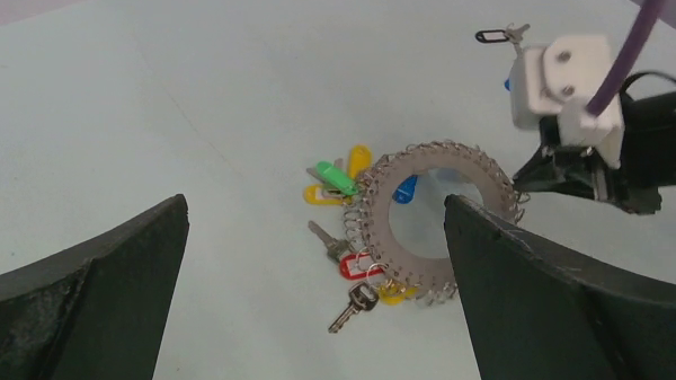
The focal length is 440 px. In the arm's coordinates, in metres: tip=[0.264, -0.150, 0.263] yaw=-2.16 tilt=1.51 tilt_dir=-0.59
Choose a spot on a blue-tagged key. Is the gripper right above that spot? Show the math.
Blue-tagged key: pixel (403, 194)
Where the gripper would land: (300, 361)
Gap right in the picture ~ 0.100 m
Gap up in the picture ~ 0.153 m
Picture right, in the arm's axes = (cos(yaw), sin(yaw)) = (cos(-2.16), sin(-2.16)) = (-0.556, -0.831)
Picture up, in the arm's axes = (-sin(yaw), cos(yaw)) = (0.831, -0.556)
Move = gap right * picture right + gap up * picture up = 0.100 * (-0.556, -0.831) + 0.153 * (0.831, -0.556) = (0.072, -0.168) m
Goal = tip + move = (0.264, -0.150) + (0.072, -0.168) = (0.336, -0.318) m
Length of the move = sqrt(0.072**2 + (-0.168)**2) = 0.183 m
Lined up (within 0.02 m)? 0.183 >= 0.02, so no
